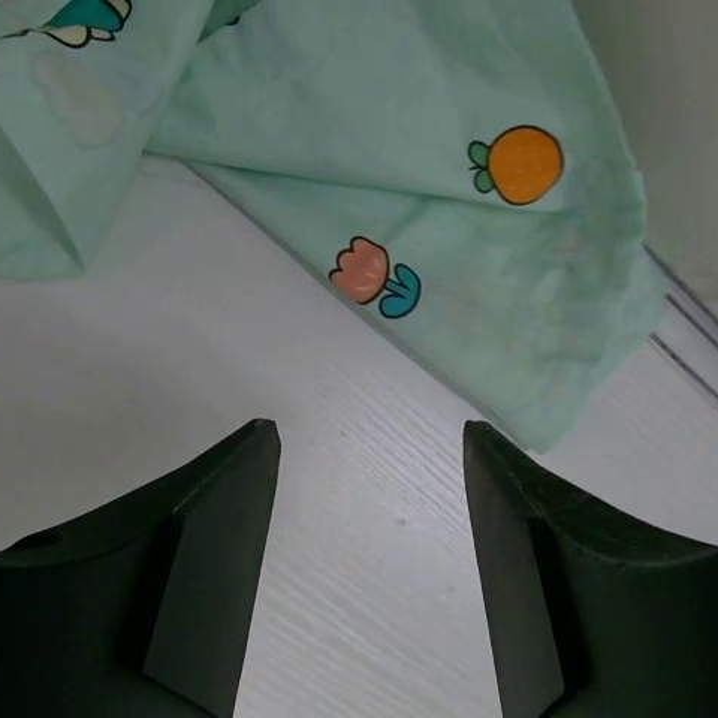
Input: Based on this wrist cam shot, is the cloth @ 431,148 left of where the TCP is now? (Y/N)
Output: N
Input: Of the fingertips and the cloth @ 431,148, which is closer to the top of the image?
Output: The cloth @ 431,148 is nearer the top of the image than the fingertips.
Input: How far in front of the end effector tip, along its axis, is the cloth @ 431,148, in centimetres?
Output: About 13.0 centimetres along the axis.
